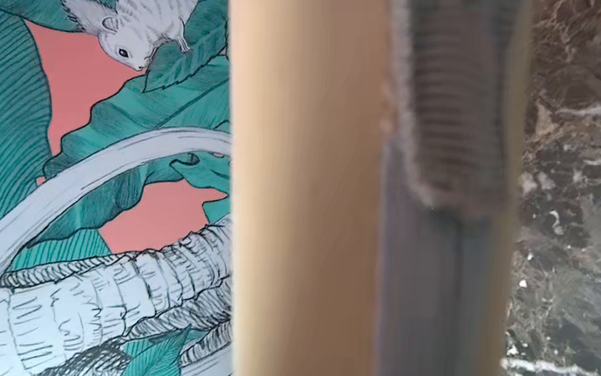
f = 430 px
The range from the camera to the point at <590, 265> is 19.2 cm.
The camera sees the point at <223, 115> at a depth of 70.7 cm.
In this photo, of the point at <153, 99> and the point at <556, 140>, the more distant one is the point at <153, 99>.
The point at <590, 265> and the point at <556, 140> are 5.9 cm apart.
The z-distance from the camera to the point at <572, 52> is 17.6 cm.
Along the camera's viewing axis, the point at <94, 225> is 66.3 cm out.
